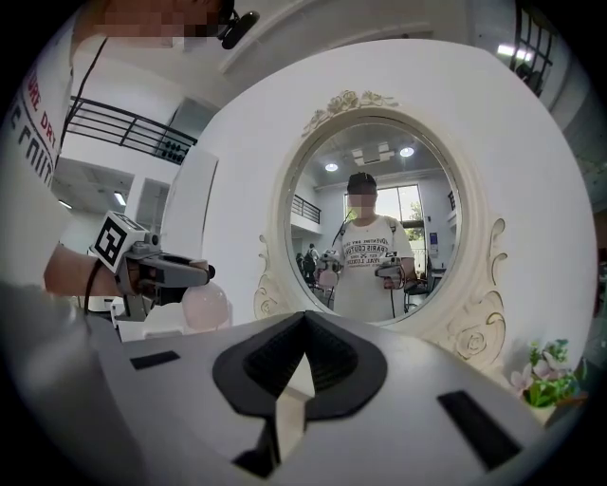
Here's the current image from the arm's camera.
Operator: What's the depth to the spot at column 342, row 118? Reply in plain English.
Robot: The spot at column 342, row 118 sits 356 mm from the camera.
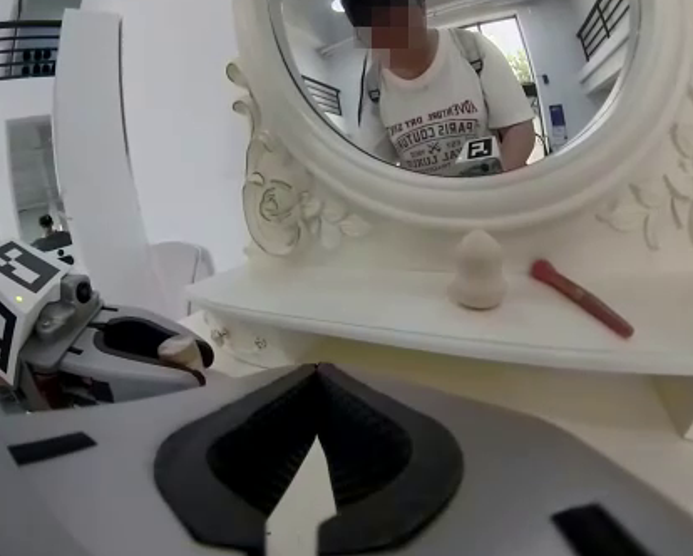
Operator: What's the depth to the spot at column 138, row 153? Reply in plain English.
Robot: The spot at column 138, row 153 sits 628 mm from the camera.
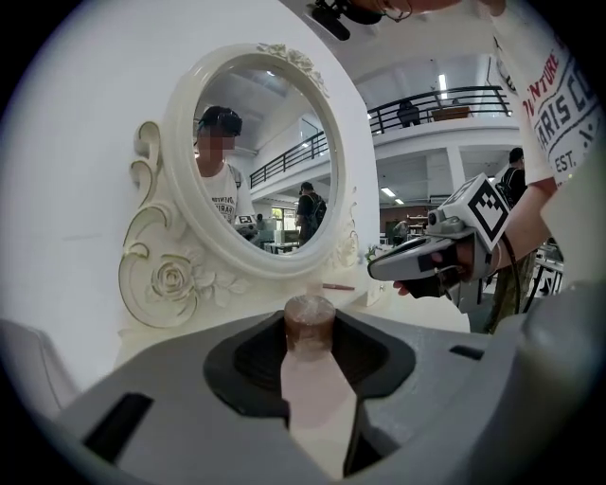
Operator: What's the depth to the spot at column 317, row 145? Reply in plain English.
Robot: The spot at column 317, row 145 sits 3563 mm from the camera.
